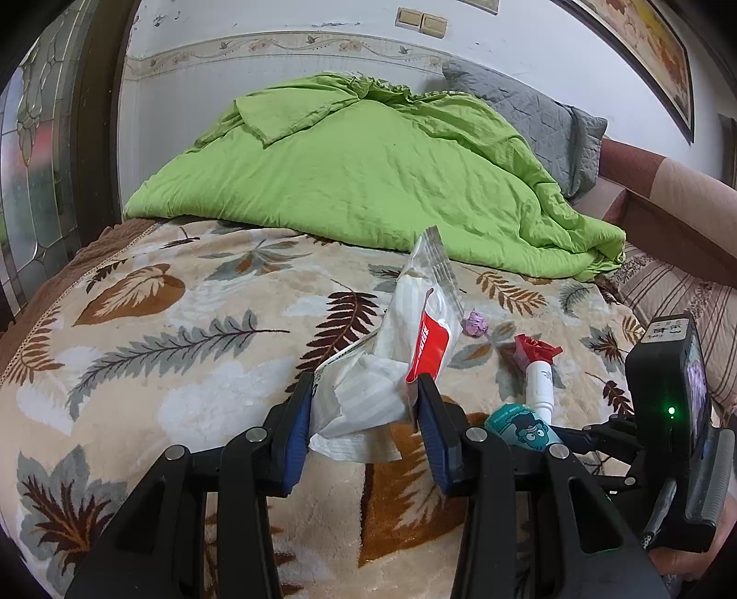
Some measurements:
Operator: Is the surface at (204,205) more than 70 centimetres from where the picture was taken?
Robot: No
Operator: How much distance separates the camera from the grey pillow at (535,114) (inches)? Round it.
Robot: I'd estimate 25 inches.
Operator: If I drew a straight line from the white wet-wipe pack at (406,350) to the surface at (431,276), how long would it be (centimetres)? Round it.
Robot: It comes to 4 centimetres.
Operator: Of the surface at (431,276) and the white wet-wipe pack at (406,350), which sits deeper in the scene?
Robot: I'd go with the surface at (431,276).
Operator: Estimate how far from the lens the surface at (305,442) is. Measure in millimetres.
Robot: Roughly 91 millimetres from the viewpoint.
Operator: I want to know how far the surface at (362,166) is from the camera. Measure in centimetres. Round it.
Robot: Estimated at 51 centimetres.
